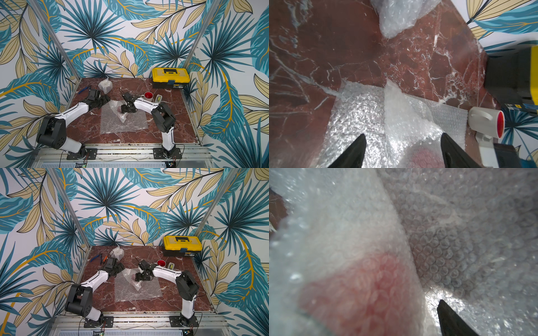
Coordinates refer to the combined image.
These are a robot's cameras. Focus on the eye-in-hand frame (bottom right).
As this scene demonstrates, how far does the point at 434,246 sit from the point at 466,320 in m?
0.089

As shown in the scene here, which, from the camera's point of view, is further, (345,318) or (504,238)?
(504,238)

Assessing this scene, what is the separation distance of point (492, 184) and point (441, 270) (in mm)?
84

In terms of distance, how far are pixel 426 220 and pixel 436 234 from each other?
0.058ft

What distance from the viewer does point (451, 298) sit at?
4.34 inches

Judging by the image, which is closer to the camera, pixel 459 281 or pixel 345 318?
pixel 345 318

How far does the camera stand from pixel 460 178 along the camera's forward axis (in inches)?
3.33

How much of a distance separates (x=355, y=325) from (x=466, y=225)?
130 mm

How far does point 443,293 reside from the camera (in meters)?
0.112

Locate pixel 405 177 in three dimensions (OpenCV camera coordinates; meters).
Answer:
(0.005, -0.070, 0.097)

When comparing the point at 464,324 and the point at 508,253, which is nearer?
the point at 464,324

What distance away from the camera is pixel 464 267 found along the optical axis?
3.90 inches

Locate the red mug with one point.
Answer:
[356, 291]

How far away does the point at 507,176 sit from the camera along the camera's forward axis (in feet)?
0.248

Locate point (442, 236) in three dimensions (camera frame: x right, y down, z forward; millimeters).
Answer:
(43, -14, 99)

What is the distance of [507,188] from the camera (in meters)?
0.077

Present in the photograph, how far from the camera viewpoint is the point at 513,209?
7.9cm

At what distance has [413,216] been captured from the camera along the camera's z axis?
0.339 ft
